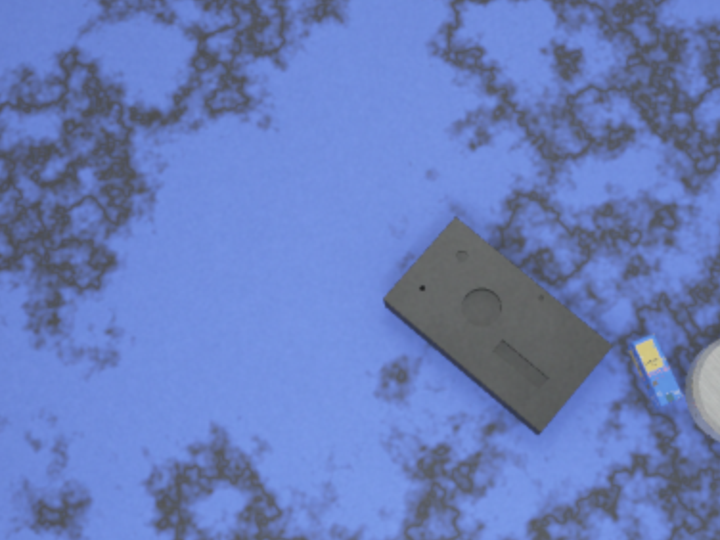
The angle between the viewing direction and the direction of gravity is 15 deg.
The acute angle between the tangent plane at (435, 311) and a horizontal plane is 0 deg.
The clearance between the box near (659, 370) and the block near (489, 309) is 16 mm.
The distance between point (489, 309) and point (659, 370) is 139 mm.
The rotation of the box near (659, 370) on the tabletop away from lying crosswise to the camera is 69 deg.
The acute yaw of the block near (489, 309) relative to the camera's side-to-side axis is 42 deg.
